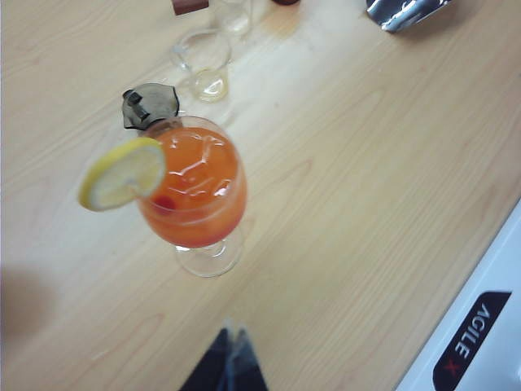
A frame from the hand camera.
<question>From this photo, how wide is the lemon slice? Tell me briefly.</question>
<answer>About 5.0cm.</answer>
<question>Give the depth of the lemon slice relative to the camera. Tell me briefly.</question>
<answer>Maybe 20.5cm.</answer>
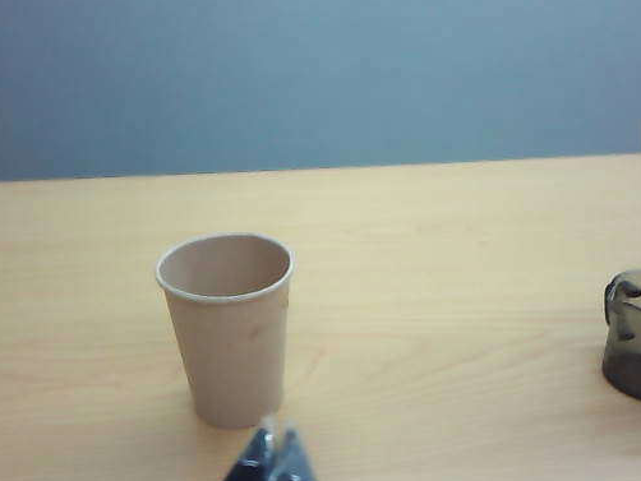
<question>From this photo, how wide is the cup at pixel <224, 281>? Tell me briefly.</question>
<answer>About 5.8cm.</answer>
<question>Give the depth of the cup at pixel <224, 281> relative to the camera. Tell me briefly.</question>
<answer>Maybe 35.1cm.</answer>
